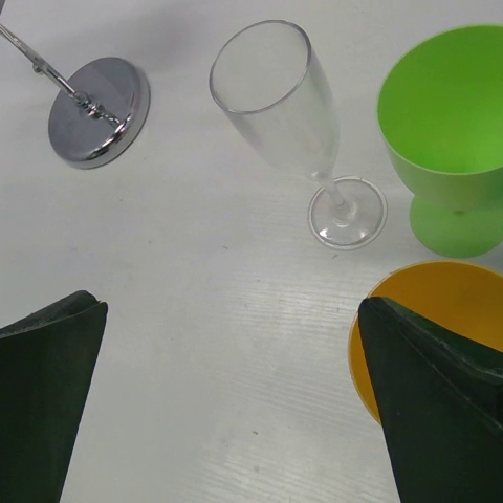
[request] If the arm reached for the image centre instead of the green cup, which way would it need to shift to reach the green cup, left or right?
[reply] right
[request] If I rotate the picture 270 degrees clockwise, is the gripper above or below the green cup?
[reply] below
